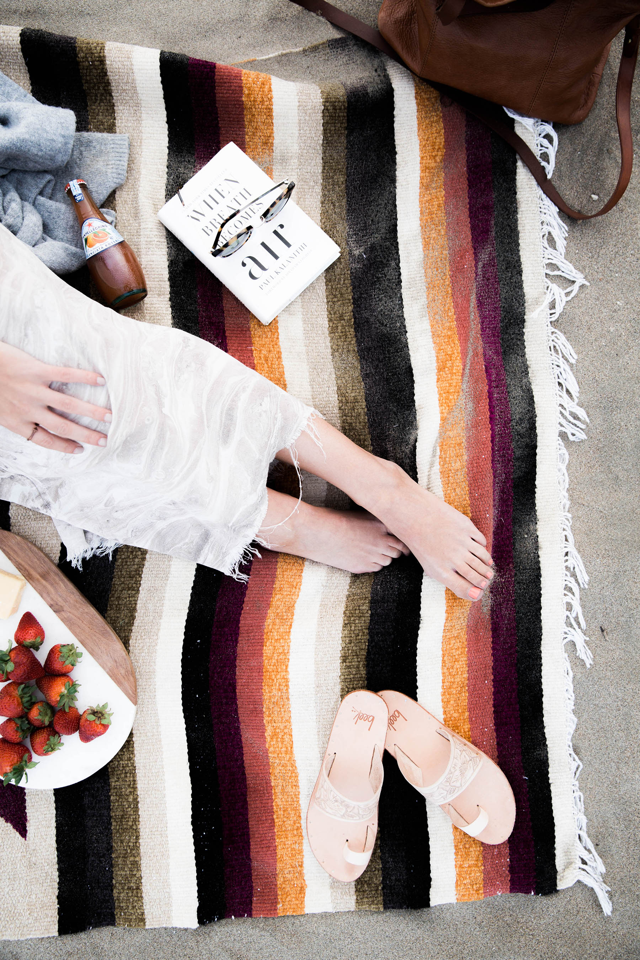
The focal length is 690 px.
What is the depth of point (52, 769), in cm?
86.1
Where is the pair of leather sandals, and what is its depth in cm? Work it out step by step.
Pixel: (416, 763)
Edges: (313, 790), (499, 769)
Span in pixels = √((499 − 313)² + (790 − 769)²) = 187 px
Real span ≈ 23.9 cm
Distance from the camera = focal length × real span ÷ span in pixels = 690 × 23.9 ÷ 187 = 88.2 cm
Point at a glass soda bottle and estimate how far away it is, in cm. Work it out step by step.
Pixel: (106, 251)
Edges: (71, 180), (132, 303)
Span in pixels = √((132 − 71)² + (303 − 180)²) = 137 px
Real span ≈ 16.8 cm
Distance from the camera = focal length × real span ÷ span in pixels = 690 × 16.8 ÷ 137 = 84.6 cm
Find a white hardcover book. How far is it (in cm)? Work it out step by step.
Pixel: (268, 241)
Edges: (191, 177), (304, 287)
Span in pixels = √((304 − 191)² + (287 − 177)²) = 158 px
Real span ≈ 20.5 cm
Distance from the camera = focal length × real span ÷ span in pixels = 690 × 20.5 ÷ 158 = 89.5 cm
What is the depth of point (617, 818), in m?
0.91
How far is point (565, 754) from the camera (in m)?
0.90
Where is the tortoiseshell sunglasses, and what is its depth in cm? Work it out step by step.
Pixel: (249, 228)
Edges: (211, 255), (293, 182)
Span in pixels = √((293 − 211)² + (255 − 182)²) = 110 px
Real span ≈ 13.8 cm
Distance from the camera = focal length × real span ÷ span in pixels = 690 × 13.8 ÷ 110 = 86.6 cm
